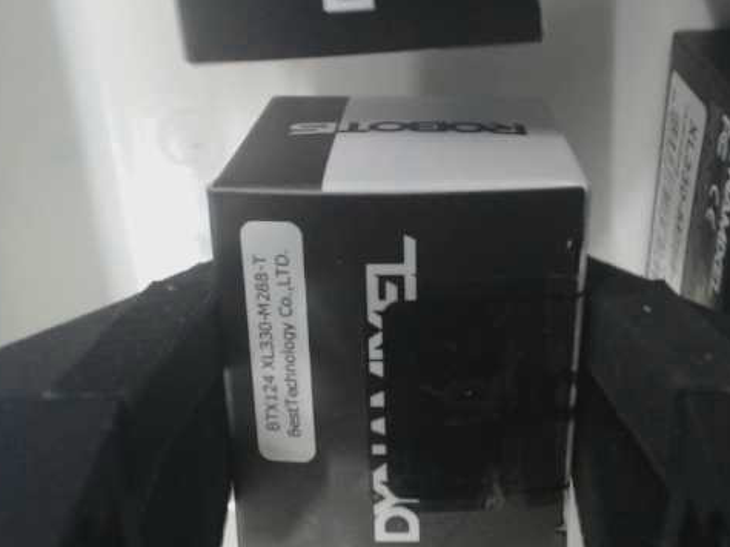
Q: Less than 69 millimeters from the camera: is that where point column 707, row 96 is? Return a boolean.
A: false
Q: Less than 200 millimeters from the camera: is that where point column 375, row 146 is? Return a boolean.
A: true
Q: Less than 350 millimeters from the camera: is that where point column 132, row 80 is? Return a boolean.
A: true
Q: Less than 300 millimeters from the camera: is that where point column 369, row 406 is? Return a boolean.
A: true
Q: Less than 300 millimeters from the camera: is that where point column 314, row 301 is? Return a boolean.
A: true
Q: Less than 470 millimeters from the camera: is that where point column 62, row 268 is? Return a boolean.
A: true
